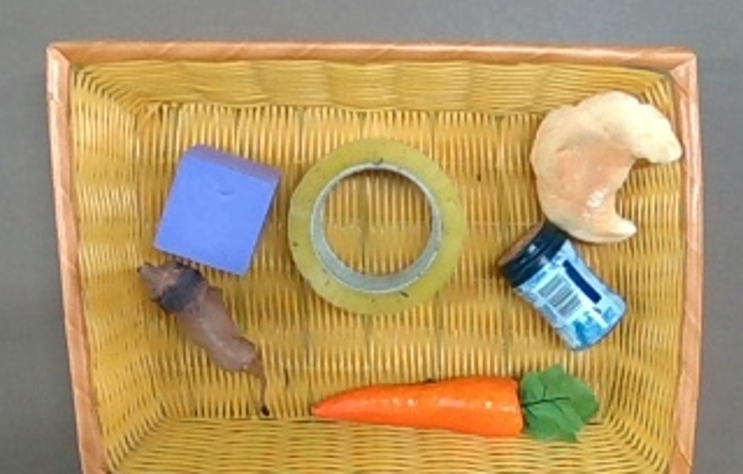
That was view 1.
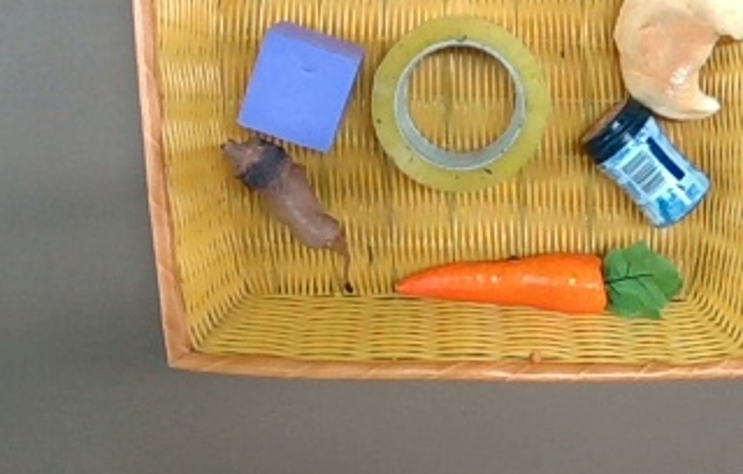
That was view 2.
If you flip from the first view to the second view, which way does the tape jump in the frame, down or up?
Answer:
up
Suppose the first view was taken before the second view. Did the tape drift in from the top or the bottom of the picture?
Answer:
the bottom
